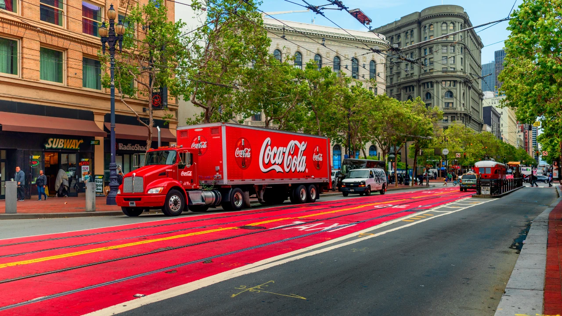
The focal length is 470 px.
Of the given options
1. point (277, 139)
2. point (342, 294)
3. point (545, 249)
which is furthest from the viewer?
point (277, 139)

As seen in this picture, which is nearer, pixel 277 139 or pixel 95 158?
pixel 277 139

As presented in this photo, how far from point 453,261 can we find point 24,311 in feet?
22.7

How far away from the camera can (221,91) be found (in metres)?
28.1

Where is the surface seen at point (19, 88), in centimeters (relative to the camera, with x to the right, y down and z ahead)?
(-1389, -367, 2480)

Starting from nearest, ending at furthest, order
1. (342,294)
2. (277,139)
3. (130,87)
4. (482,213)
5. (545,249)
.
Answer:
1. (342,294)
2. (545,249)
3. (482,213)
4. (277,139)
5. (130,87)

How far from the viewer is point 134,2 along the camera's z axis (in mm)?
30922

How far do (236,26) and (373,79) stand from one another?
18651 mm

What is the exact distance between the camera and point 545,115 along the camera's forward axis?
2094 cm

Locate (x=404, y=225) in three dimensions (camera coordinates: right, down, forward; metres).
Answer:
(3.65, 2.01, 13.84)

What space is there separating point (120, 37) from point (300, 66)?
159 feet

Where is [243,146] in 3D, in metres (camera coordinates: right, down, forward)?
(-1.62, -0.51, 20.33)

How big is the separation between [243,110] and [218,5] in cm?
841

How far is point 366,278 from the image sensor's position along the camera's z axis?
23.5 ft

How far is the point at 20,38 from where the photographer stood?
82.1ft

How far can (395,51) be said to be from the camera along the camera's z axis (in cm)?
2384

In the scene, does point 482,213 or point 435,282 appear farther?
point 482,213

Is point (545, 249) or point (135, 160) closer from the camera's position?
point (545, 249)

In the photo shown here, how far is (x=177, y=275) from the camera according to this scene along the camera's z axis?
23.7 ft

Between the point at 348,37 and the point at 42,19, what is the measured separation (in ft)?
174

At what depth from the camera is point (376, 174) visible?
3541 centimetres

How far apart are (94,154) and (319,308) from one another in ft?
86.6

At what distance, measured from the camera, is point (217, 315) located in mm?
5238
